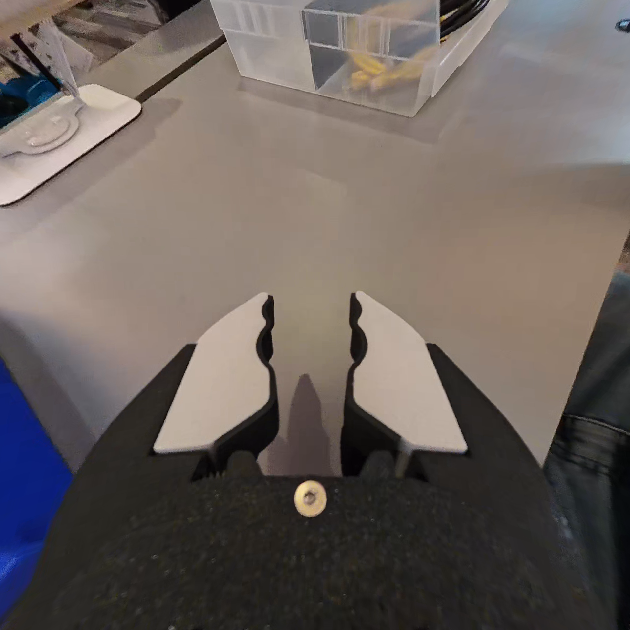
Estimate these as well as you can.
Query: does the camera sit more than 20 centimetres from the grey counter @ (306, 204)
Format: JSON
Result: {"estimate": true}
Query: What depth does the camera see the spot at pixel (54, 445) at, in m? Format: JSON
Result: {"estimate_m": 0.191}
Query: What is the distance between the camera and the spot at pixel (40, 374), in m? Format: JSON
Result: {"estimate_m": 0.216}
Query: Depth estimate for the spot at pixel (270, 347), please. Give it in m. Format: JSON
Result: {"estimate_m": 0.112}
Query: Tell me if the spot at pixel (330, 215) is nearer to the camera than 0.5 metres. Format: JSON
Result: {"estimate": true}
